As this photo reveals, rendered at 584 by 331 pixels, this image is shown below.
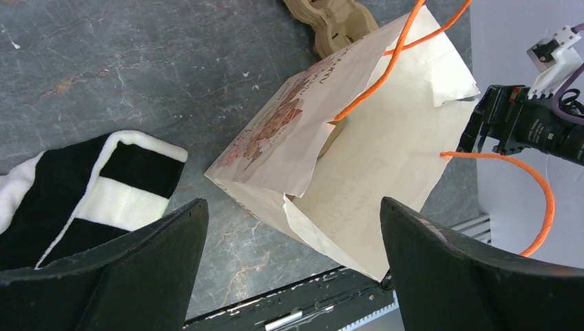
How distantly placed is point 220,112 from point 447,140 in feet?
1.006

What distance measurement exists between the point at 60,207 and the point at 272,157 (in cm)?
25.9

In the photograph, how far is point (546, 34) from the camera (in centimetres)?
63.6

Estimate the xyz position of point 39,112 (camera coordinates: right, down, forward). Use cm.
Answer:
(-29.7, -6.2, 34.0)

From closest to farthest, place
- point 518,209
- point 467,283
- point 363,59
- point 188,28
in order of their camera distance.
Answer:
1. point 467,283
2. point 363,59
3. point 188,28
4. point 518,209

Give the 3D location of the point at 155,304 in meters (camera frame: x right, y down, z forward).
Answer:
(-0.044, 0.043, 0.092)

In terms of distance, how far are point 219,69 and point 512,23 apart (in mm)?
688

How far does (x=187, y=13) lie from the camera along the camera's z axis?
1.358ft

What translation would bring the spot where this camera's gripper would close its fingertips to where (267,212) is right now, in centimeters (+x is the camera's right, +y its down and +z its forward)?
(-2.7, 2.6, 14.2)

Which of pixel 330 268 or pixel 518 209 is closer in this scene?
pixel 330 268

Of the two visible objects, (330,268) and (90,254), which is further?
(330,268)

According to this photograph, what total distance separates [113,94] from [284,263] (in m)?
0.355

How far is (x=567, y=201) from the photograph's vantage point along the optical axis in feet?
2.118

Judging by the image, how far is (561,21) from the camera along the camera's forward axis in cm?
61.4

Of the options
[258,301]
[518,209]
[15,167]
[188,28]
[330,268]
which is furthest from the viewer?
[518,209]

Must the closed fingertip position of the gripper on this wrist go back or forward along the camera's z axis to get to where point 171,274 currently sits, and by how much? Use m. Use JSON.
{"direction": "back", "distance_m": 0.046}

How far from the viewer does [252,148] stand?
1.069 feet

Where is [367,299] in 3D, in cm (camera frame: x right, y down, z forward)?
(14.0, 26.4, 58.8)

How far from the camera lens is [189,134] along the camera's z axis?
420 millimetres

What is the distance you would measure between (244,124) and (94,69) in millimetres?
201

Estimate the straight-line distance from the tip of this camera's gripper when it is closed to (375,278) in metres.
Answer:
0.129

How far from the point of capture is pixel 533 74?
664 mm

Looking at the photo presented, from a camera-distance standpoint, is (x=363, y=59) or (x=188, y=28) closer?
(x=363, y=59)

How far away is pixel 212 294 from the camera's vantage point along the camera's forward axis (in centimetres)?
44.3

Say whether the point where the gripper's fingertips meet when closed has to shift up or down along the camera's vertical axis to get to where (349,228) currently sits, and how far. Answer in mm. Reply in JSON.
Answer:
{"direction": "down", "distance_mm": 46}

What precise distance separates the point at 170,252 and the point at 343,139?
0.354 meters

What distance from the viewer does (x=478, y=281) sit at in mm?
68
